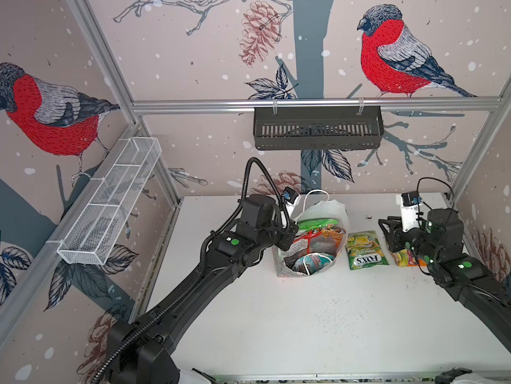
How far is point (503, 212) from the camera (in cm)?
93.8
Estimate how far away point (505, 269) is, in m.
0.955
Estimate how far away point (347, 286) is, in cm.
97.2
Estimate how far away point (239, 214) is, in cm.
60.3
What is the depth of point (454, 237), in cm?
57.3
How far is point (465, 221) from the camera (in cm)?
118.0
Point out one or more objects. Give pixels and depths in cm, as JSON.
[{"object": "black corrugated cable conduit", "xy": [239, 205], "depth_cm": 60.0}]
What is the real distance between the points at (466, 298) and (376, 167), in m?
0.737
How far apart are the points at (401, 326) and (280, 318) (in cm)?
37.1
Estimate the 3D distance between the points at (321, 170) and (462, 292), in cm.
76.5
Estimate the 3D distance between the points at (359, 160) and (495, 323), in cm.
75.7
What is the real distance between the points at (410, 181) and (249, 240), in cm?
87.0
